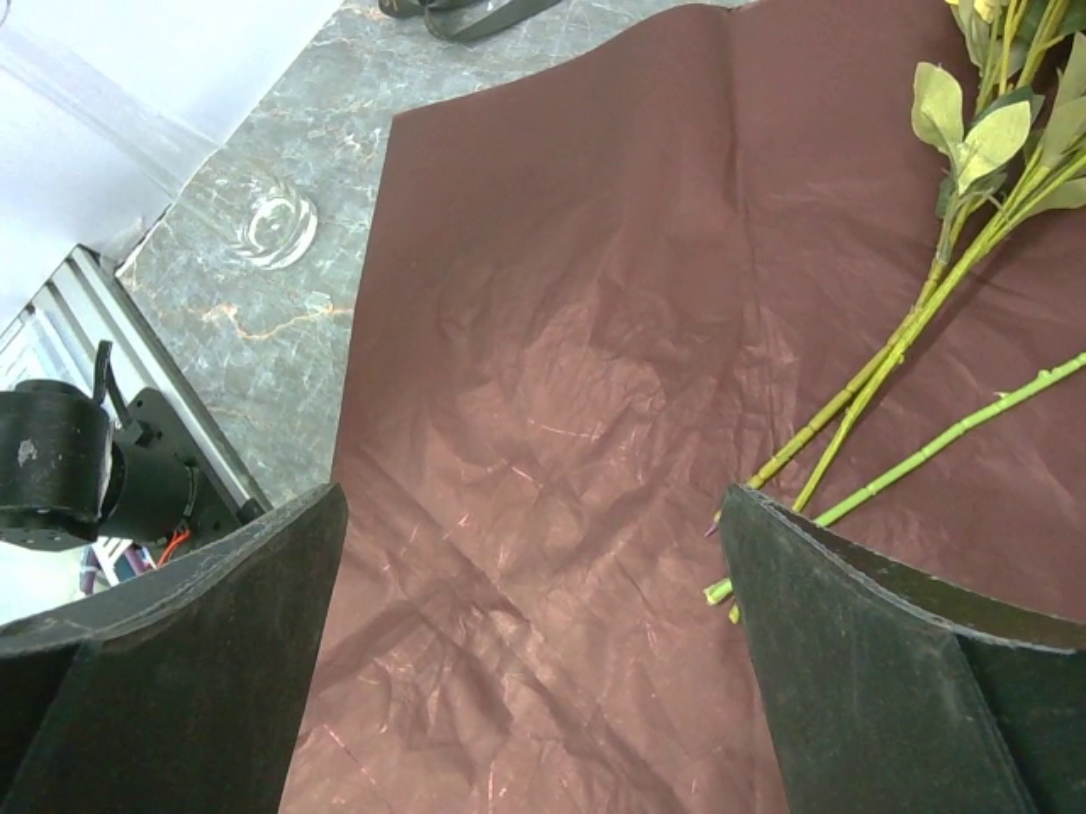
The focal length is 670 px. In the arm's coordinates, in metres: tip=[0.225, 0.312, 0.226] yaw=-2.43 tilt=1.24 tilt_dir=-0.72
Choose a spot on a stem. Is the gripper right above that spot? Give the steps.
Stem: pixel (1058, 373)
Spot straight below the gripper: (690, 580)
Offset right in the picture ≈ 0.172 m
Offset up in the picture ≈ 0.081 m
Picture right, in the arm's axes = (cos(yaw), sin(yaw)) = (cos(-2.43), sin(-2.43)) = (-0.757, -0.653)
Picture up, in the arm's axes = (-sin(yaw), cos(yaw)) = (0.653, -0.757)
Move = offset right × picture right + offset up × picture up = 0.172 × (-0.757, -0.653) + 0.081 × (0.653, -0.757) = (-0.077, -0.174) m
Target = tip + move = (0.225, 0.312) + (-0.077, -0.174) = (0.148, 0.138) m
Distance to move = √((-0.077)² + (-0.174)²) = 0.190 m
Lined up (within 0.02 m)? 0.190 ≥ 0.02, so no
